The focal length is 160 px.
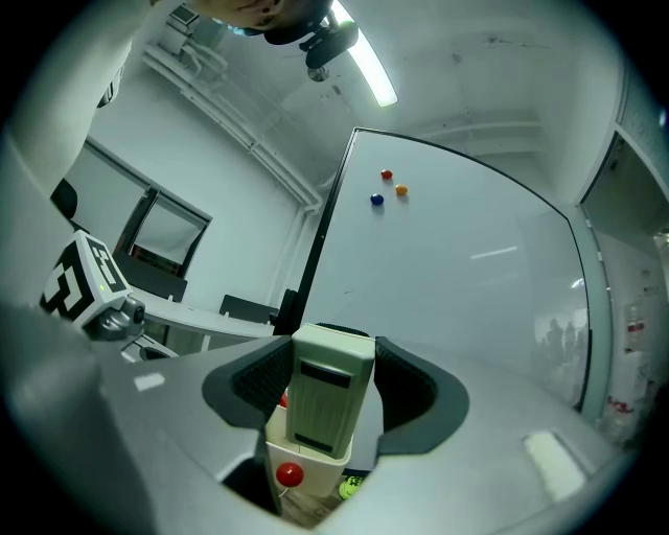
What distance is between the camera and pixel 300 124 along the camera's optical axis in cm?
188.9

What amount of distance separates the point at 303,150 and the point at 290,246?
1.589m

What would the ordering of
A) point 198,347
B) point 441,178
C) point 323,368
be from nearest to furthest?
1. point 323,368
2. point 441,178
3. point 198,347

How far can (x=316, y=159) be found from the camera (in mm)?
2343

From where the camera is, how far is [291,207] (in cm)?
249.0

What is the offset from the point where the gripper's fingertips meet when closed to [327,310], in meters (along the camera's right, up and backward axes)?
(-0.004, -0.028, -0.149)

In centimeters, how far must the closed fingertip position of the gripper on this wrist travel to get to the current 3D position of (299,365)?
2.8

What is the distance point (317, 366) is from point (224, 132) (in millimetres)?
2909

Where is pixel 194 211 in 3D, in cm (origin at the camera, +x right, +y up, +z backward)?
(-174.8, 63.9, -154.0)

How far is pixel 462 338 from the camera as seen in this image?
0.222 meters

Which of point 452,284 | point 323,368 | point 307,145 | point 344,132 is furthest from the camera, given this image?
point 307,145

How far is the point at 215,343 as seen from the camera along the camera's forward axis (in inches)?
54.30

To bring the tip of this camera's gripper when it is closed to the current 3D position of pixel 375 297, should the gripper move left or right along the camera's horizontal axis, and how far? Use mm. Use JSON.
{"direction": "right", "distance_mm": 77}

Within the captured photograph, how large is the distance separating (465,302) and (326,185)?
2.546m

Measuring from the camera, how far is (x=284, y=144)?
2058 mm

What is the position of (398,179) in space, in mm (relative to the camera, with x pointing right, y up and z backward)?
(162, 209, -352)

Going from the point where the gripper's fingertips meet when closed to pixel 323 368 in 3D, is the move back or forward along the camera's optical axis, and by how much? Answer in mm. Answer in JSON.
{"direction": "back", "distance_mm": 26}

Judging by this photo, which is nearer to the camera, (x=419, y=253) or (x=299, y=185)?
(x=419, y=253)

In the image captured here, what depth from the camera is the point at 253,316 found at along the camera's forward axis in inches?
76.83

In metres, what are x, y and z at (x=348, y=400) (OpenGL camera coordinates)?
(0.009, -0.083, -0.076)

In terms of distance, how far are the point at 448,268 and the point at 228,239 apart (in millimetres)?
2246

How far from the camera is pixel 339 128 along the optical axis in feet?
6.114

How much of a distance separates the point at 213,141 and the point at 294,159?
122.6cm

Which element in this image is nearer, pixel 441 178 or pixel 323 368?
pixel 323 368

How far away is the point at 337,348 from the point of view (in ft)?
0.265

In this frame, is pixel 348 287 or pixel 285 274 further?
pixel 285 274

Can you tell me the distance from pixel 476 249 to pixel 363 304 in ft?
0.940
